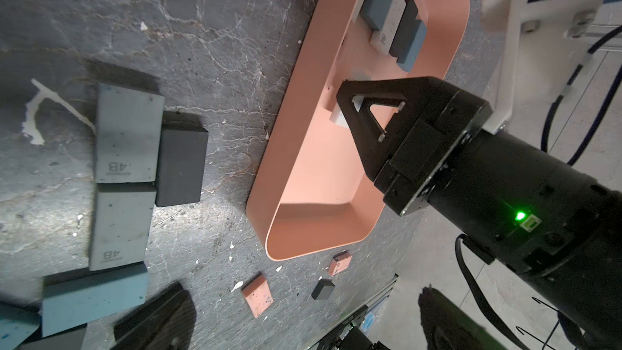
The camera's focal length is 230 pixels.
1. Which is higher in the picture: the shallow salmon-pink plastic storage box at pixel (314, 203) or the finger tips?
the shallow salmon-pink plastic storage box at pixel (314, 203)
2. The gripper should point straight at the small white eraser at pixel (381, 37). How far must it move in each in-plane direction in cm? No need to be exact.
7 to the right, then 10 up
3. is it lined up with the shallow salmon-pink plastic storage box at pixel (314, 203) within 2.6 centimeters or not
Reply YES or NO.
NO
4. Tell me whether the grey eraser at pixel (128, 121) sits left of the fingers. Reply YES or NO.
YES
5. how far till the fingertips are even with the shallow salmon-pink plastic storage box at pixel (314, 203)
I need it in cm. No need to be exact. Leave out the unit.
15
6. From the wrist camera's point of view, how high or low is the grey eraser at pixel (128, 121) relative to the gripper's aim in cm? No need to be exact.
6 up
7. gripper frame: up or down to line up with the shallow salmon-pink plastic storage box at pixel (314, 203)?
down
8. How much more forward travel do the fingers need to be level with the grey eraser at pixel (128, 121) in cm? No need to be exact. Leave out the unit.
4
